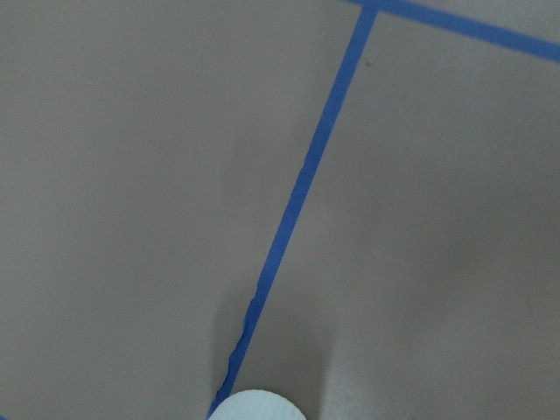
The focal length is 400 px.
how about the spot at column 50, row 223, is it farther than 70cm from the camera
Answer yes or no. No
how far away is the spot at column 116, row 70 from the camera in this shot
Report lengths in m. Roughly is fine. 0.29m
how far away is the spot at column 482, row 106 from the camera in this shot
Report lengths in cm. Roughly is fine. 24cm
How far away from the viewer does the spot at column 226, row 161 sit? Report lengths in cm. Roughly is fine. 28cm
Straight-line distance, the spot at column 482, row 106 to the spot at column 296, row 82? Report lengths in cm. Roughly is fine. 12cm
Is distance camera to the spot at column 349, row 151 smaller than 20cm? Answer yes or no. No
